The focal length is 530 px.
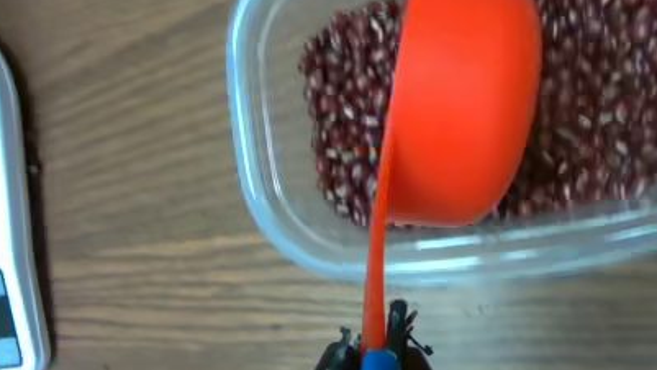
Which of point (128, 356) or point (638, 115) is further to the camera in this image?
point (128, 356)

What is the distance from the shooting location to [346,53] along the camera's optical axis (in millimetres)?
207

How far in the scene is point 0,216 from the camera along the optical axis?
1.009 feet

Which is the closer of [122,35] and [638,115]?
[638,115]

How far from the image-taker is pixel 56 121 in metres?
0.32

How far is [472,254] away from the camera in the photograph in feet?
0.50

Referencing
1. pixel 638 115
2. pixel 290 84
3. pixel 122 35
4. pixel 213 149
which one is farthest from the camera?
pixel 122 35

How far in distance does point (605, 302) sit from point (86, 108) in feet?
0.93

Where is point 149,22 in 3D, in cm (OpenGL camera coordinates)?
(-9.5, 8.8, -29.8)

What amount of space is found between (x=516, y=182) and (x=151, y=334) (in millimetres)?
207

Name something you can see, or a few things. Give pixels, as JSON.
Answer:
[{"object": "orange scoop", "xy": [461, 90]}]

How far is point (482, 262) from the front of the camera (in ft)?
0.50

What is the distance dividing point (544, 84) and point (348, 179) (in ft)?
0.27

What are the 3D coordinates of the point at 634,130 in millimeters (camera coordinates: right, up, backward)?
(104, 19, -170)

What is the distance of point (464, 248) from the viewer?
15.5 cm

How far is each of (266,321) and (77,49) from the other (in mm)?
191

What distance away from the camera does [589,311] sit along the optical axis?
200mm

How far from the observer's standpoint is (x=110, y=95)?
12.10 inches
